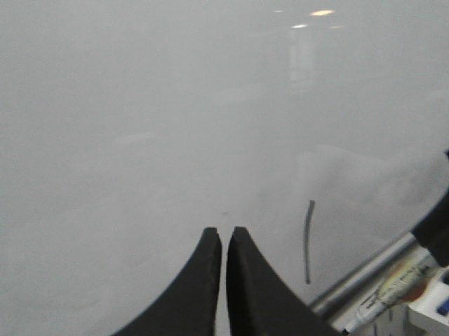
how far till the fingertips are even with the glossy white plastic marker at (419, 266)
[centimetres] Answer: About 11.5 centimetres along the axis.
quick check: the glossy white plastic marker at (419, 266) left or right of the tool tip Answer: The answer is right.
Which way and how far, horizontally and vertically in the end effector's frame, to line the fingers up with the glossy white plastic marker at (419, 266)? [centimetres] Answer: Shift 14.7 centimetres right and 9.8 centimetres down.
